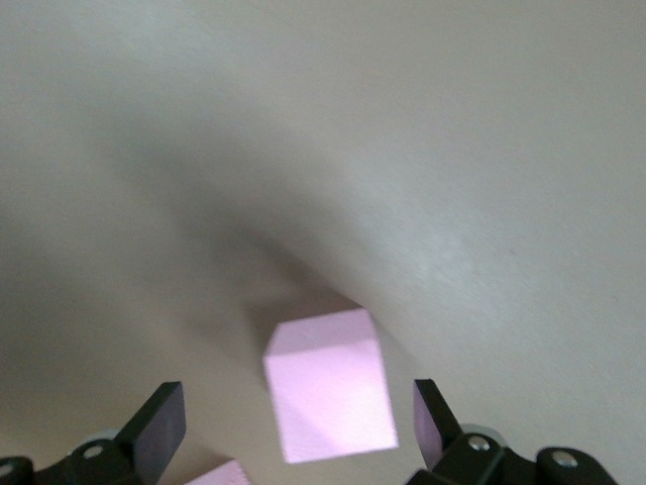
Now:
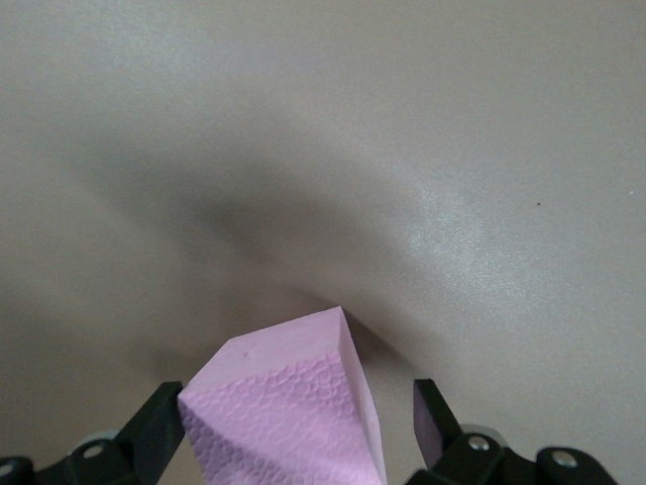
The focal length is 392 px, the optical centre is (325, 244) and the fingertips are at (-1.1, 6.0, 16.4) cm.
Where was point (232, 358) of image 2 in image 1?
[294, 338]
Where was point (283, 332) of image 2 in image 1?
[326, 324]
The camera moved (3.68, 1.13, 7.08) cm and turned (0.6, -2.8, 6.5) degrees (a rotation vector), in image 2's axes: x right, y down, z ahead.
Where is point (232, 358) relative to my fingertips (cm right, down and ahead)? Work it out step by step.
In image 1: (294, 338)
Lens distortion: small
With the camera's turn undone = (294, 338) rotated by (-0.6, 2.8, -6.5) degrees = (324, 344)
Disparity in x = 324 - 232 = 92 px
Pixels from centre = 324 - 325 = -1 px
Depth = (focal length * move right - pixels from centre * move ahead) / disparity = (392 * 3.68 - (-1) * 7.08) / 92 = (1442.56 - (-7.08)) / 92 = 1449.64 / 92 = 15.8 cm
Right of the camera = (x - centre x) * depth / focal length = (232 - 325) * 15.8 / 392 = -3.7 cm
Down from the camera = (y - centre y) * depth / focal length = (358 - 244) * 15.8 / 392 = 4.6 cm
Offset = (right, down, depth) - fingertips = (-3.7, 4.6, 15.8) - (-1.1, 6.0, 16.4) = (-2.6, -1.4, -0.6) cm
Between the fingers? maybe
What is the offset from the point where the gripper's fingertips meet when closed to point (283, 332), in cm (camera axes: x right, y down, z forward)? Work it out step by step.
In image 1: (326, 324)
Lens distortion: small
With the camera's turn undone = (326, 324) rotated by (-0.6, 2.8, -6.5) degrees = (354, 327)
Disparity in x = 354 - 283 = 71 px
Pixels from centre = 354 - 325 = 29 px
Depth = (focal length * move right - pixels from centre * move ahead) / disparity = (392 * 3.68 - 29 * 7.08) / 71 = (1442.56 - 205.32) / 71 = 1237.24 / 71 = 17.4 cm
Right of the camera = (x - centre x) * depth / focal length = (283 - 325) * 17.4 / 392 = -1.9 cm
Down from the camera = (y - centre y) * depth / focal length = (332 - 244) * 17.4 / 392 = 3.9 cm
Offset = (right, down, depth) - fingertips = (-1.9, 3.9, 17.4) - (-1.1, 6.0, 16.4) = (-0.8, -2.1, 1.0) cm
Between the fingers? no
